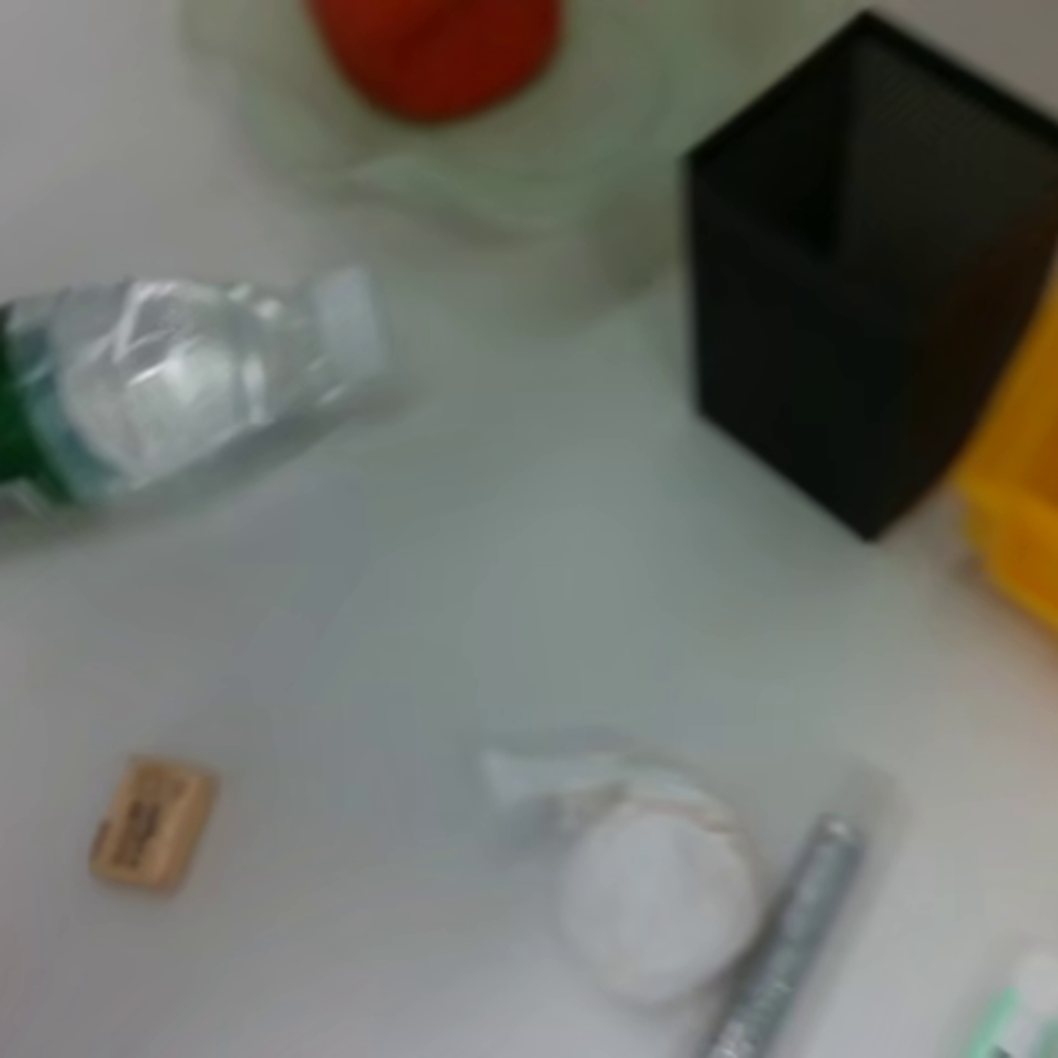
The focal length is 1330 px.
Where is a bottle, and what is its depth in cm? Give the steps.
Pixel: (91, 395)
Edges: (138, 280), (174, 475)
Size in the image = √((174 − 138)² + (475 − 280)²) = 198 px
Actual size ≈ 5.5 cm
Distance from the camera = focal length × actual size ÷ size in the image = 1330 × 5.5 ÷ 198 = 36.9 cm
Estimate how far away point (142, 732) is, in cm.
37.4
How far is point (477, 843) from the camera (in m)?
0.354
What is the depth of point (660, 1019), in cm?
33.1
